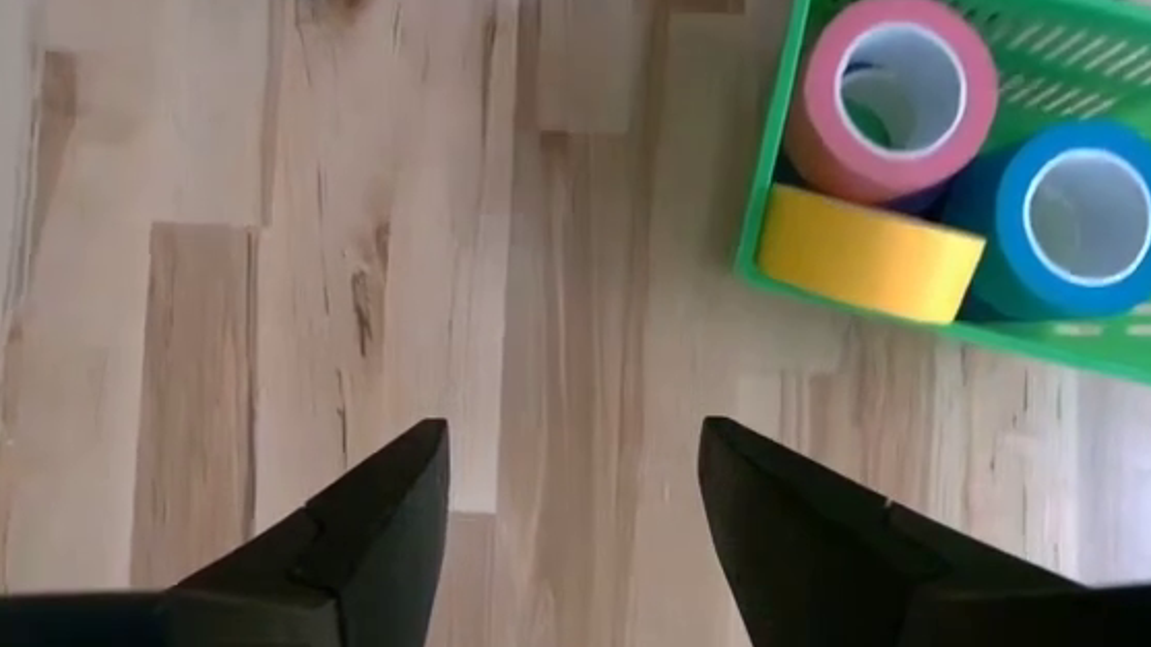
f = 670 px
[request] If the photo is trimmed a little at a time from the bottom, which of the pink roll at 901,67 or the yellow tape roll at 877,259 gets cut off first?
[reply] the yellow tape roll
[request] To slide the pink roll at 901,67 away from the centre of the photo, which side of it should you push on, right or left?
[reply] left
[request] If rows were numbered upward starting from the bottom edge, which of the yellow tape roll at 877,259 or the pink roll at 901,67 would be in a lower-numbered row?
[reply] the yellow tape roll
